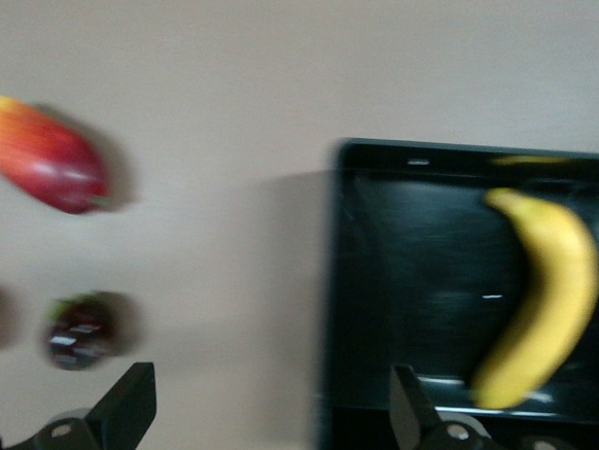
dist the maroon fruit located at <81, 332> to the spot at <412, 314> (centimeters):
28
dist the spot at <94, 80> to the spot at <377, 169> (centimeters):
26
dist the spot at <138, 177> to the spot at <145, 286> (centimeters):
10
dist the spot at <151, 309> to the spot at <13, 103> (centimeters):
21
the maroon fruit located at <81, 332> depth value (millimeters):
323
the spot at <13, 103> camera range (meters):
0.32
